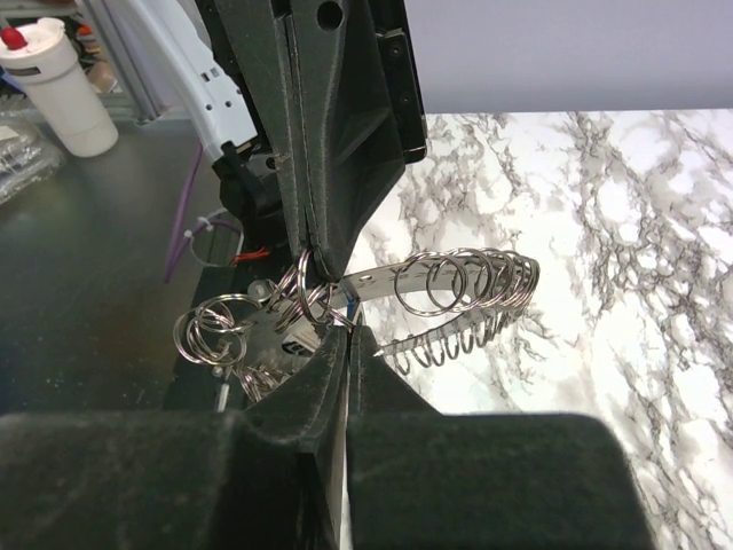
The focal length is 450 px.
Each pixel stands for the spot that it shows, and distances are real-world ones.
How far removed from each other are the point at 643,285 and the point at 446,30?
430 millimetres

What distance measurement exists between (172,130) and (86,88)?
0.124 metres

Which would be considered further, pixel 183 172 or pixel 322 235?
pixel 183 172

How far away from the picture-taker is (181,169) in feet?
2.135

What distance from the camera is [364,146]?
17.6 cm

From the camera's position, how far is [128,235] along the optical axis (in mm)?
578

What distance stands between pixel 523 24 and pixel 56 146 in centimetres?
70.5

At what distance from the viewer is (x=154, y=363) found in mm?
468

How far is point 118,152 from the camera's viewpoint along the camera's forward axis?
0.680 metres

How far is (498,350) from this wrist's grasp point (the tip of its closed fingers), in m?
0.346

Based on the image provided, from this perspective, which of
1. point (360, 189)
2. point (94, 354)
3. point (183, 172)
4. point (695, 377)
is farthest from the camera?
point (183, 172)

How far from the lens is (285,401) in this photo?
8.5cm

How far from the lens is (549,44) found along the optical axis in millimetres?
643

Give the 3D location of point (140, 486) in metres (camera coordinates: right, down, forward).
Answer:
(-0.016, 0.014, 0.031)

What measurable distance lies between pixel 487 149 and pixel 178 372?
497 mm

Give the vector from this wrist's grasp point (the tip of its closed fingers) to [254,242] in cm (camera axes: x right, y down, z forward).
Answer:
(-13.1, -6.2, 38.9)

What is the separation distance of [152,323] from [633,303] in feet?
1.737

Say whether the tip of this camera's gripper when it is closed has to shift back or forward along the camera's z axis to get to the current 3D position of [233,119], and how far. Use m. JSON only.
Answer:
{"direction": "forward", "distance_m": 0.280}

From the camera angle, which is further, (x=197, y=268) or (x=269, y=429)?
(x=197, y=268)

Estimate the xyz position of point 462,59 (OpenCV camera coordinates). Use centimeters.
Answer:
(13.7, -32.4, 66.3)

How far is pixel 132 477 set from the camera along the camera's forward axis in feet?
0.102

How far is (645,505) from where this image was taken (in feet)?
1.216

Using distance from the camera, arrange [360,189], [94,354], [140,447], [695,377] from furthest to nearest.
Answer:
[94,354]
[695,377]
[360,189]
[140,447]

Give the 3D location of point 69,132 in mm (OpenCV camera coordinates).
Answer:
(-431, -208, 639)

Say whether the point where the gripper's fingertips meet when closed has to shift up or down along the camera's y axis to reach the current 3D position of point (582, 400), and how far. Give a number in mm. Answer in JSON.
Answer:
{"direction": "down", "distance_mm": 98}

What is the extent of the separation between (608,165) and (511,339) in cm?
32.0

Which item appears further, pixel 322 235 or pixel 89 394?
pixel 89 394
